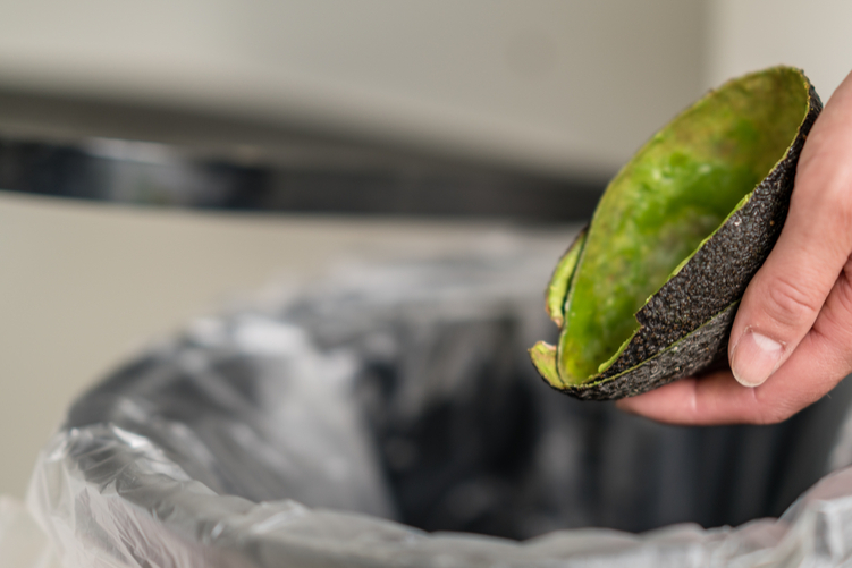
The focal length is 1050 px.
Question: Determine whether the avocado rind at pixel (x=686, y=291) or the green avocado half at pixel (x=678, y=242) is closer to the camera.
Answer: avocado rind

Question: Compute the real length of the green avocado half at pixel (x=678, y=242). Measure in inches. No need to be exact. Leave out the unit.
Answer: 4

